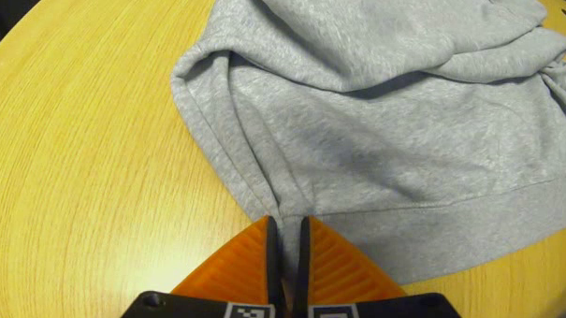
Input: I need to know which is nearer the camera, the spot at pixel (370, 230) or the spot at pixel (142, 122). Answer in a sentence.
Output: In this photo, of the spot at pixel (370, 230) and the spot at pixel (142, 122), the one closer to the camera is the spot at pixel (370, 230).
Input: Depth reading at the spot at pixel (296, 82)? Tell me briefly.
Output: The spot at pixel (296, 82) sits 18.7 cm from the camera.
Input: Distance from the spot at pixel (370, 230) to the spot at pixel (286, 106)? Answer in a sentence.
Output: As the crow flies, the spot at pixel (286, 106) to the spot at pixel (370, 230) is 9.4 cm.
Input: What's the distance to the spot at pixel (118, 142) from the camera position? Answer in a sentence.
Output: From where the picture was taken, the spot at pixel (118, 142) is about 16.6 cm away.
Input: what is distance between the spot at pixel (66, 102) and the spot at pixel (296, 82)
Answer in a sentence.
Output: distance from the spot at pixel (66, 102) to the spot at pixel (296, 82) is roughly 16.7 cm
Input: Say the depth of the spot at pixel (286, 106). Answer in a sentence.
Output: Measured from the camera, the spot at pixel (286, 106) is 17.5 cm away.
